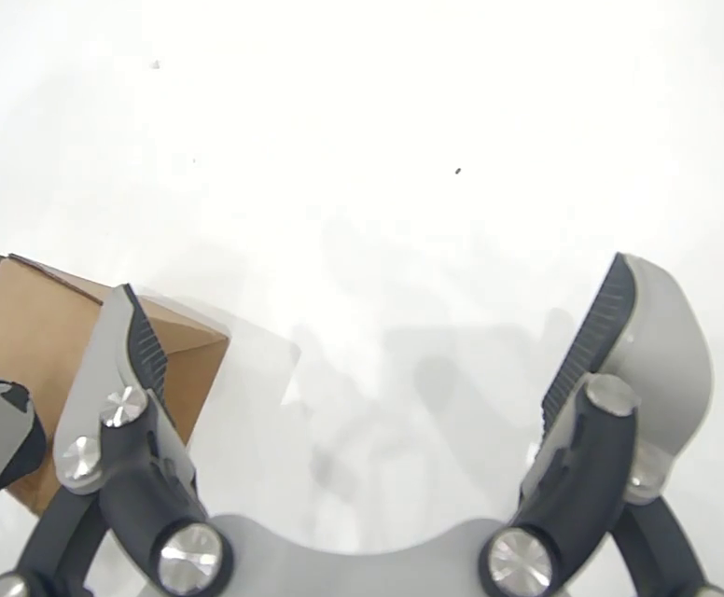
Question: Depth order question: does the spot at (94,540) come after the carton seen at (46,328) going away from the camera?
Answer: No

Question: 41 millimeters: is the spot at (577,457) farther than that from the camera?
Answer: Yes

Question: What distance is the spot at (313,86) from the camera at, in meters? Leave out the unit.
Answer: 0.271

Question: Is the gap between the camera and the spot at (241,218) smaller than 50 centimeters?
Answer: Yes

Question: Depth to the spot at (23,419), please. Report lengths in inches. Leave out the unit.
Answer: 5.6

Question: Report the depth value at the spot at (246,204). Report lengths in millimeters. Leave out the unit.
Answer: 263

